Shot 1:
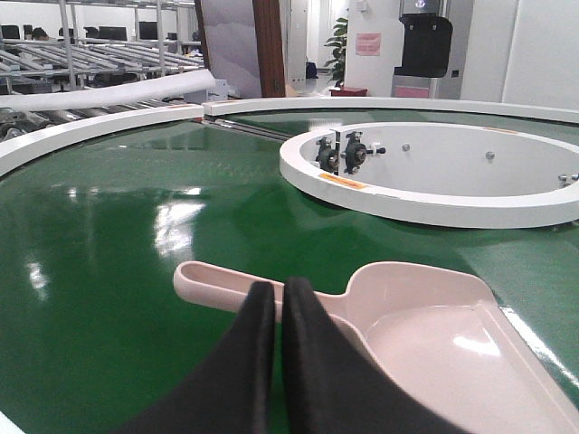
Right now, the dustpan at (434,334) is 31.0 centimeters from the gripper tips.
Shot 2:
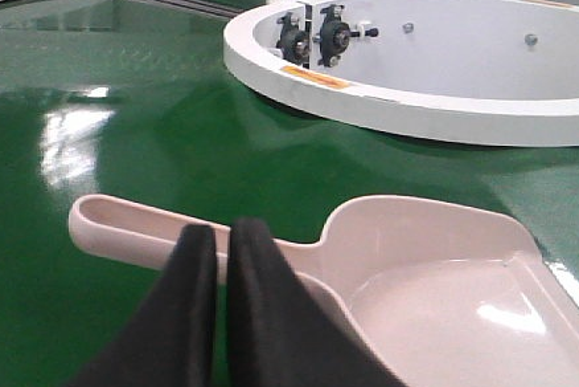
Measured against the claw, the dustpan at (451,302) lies right.
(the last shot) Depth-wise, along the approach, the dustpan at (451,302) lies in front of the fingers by 21.1 centimeters.
